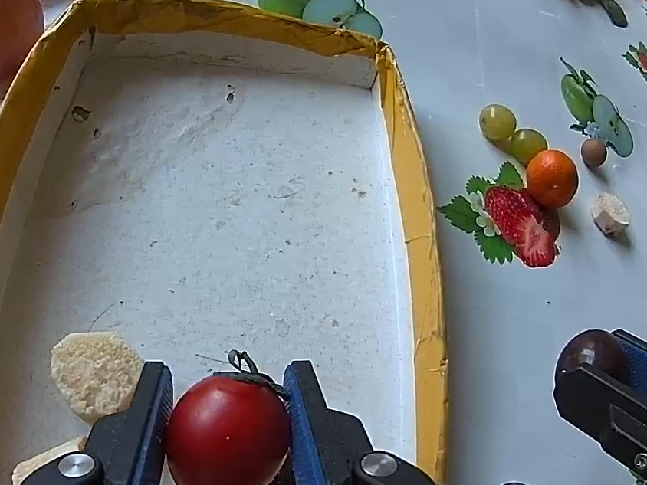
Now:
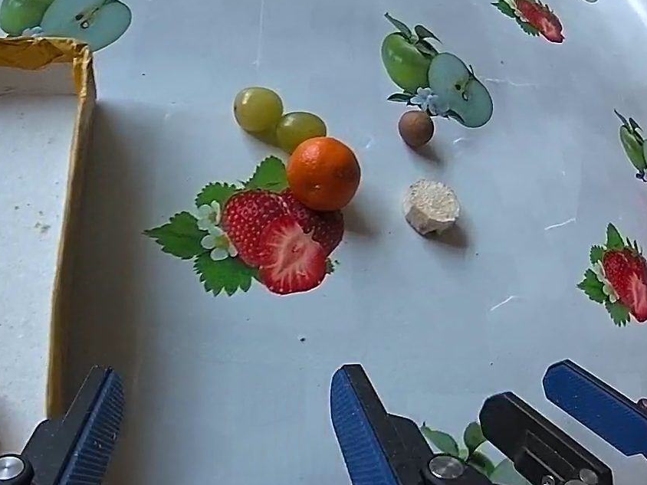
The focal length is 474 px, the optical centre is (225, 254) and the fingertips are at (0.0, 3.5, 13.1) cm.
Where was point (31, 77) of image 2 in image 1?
[322, 63]
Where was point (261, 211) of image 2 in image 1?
[509, 202]
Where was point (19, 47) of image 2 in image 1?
[320, 33]
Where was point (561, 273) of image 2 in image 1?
out of view
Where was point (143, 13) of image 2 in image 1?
[390, 27]
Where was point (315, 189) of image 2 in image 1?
[553, 188]
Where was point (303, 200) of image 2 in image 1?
[538, 197]
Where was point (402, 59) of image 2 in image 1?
[575, 96]
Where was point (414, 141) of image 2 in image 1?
[592, 163]
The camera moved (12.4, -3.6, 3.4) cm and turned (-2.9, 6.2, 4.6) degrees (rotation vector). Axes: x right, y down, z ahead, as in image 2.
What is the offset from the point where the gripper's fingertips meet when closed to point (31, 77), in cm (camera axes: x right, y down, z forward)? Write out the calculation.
Match in image 1: (322, 63)
Lens distortion: too large to triangulate
Depth by eye ≈ 22.7 cm
Right of the camera ≈ -10.5 cm
Down from the camera ≈ -9.5 cm
From the fingertips = (right, down, depth) − fingertips = (-10.5, -9.5, 22.7) − (0.0, 3.5, 13.1) = (-10.5, -13.0, 9.6) cm
Is that point where the fingertips would close? no
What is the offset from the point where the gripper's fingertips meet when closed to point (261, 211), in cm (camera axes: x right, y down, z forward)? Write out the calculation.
Match in image 1: (509, 202)
Lens distortion: too large to triangulate
Depth by eye ≈ 23.1 cm
Right of the camera = (x − centre x) × depth / focal length = (261 − 225) × 23.1 / 474 = 1.8 cm
Down from the camera = (y − centre y) × depth / focal length = (211 − 254) × 23.1 / 474 = -2.1 cm
From the fingertips = (right, down, depth) − fingertips = (1.8, -2.1, 23.1) − (0.0, 3.5, 13.1) = (1.8, -5.6, 10.0) cm
Is that point where the fingertips would close? no
